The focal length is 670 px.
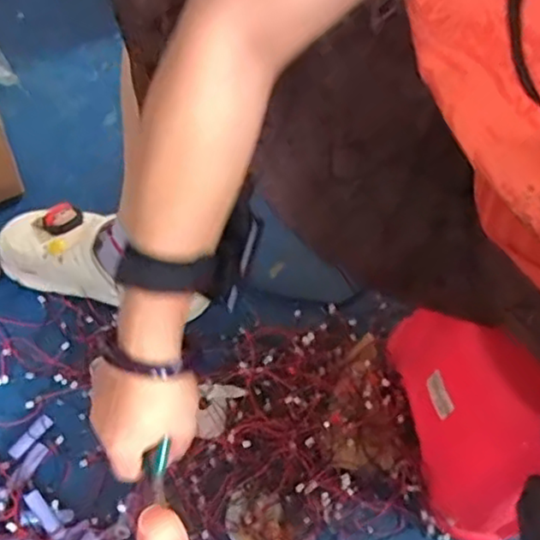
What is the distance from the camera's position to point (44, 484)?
2.146 ft

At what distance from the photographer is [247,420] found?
681mm

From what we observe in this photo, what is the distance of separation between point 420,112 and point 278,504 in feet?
1.288

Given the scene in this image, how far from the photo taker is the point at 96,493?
65.5 cm

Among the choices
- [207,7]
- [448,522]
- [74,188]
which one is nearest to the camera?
[207,7]

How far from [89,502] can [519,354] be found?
1.395ft

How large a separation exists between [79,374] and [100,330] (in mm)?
53

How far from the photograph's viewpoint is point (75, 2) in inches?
42.89

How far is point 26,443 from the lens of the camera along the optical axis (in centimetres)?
66.6

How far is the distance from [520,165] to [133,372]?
274 millimetres

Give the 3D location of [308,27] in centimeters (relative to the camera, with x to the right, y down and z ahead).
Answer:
(2.1, -13.1, 36.0)

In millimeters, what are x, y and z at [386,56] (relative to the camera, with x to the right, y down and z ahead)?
(80, -148, 462)

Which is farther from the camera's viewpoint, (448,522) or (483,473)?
(448,522)

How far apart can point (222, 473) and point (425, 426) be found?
20.6 centimetres

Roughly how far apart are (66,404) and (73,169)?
0.324 m

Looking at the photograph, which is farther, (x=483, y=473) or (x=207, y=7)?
(x=483, y=473)

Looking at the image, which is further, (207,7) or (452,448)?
(452,448)

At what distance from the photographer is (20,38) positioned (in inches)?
40.32

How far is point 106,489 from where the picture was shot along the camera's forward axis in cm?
65.8

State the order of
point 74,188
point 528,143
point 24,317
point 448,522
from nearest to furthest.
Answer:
point 528,143 < point 448,522 < point 24,317 < point 74,188

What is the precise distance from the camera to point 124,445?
0.461 meters

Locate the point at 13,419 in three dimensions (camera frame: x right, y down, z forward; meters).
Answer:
(-0.265, 0.154, 0.681)

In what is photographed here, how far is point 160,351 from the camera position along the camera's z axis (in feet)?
1.424
